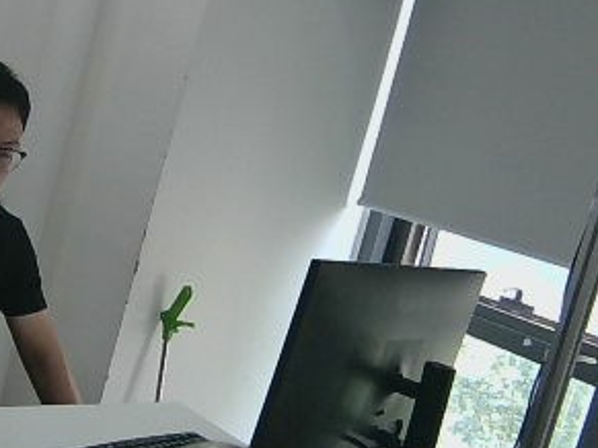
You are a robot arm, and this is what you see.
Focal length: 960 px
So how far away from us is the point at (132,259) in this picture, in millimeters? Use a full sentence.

Relative to the camera, the point at (132,259) sits at a depth of 2482 millimeters.

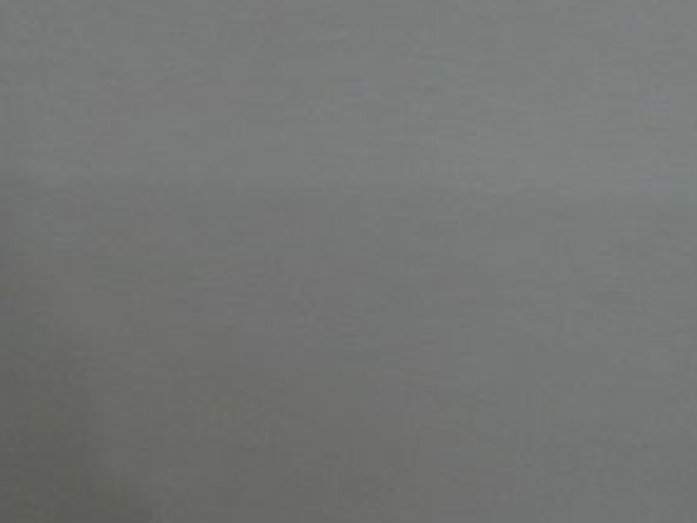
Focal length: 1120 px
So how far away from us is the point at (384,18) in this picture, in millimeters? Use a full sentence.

Relative to the camera, the point at (384,18) sits at a depth of 268 millimeters.

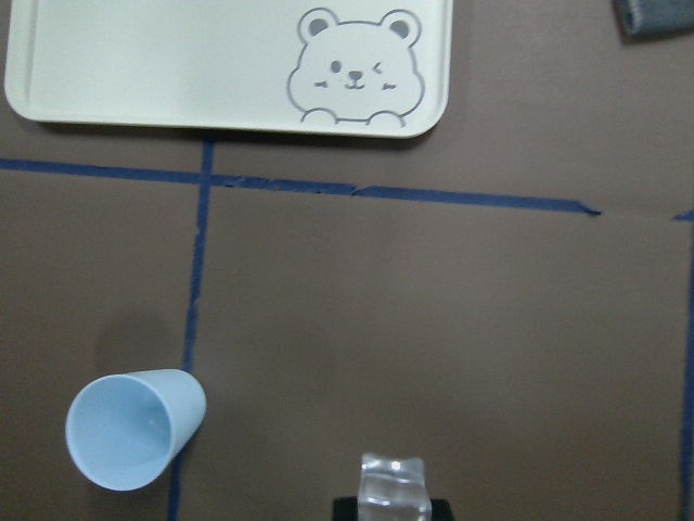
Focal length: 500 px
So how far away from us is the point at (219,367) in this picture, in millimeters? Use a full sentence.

Relative to the camera, the point at (219,367) sits at a depth of 416 millimeters.

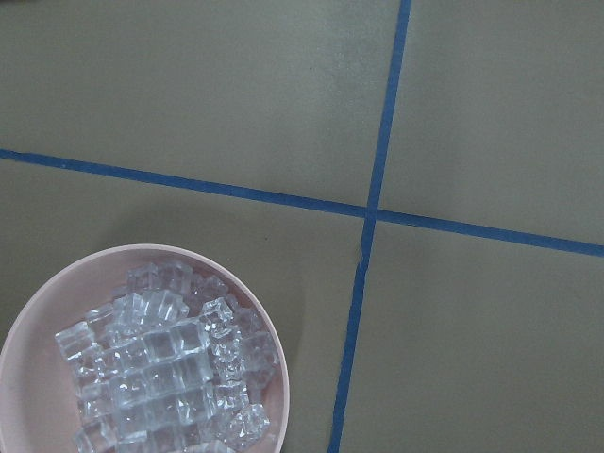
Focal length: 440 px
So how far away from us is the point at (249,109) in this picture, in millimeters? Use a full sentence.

Relative to the camera, the point at (249,109) sits at a depth of 409 millimeters.

